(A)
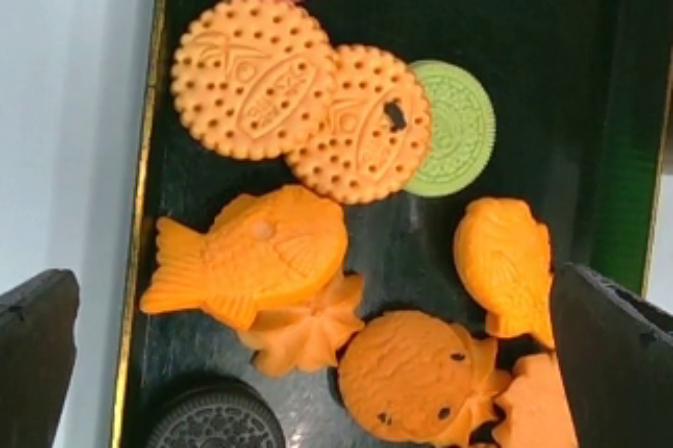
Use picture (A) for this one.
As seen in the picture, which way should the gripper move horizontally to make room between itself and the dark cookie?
Right.
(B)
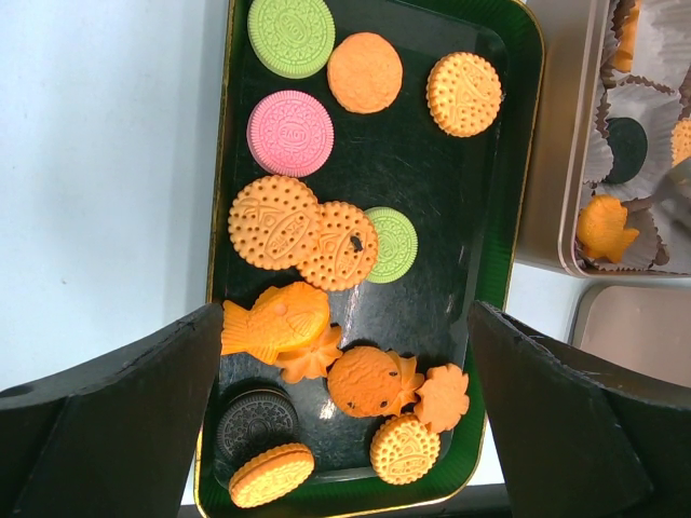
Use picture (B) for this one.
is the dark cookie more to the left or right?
Right.
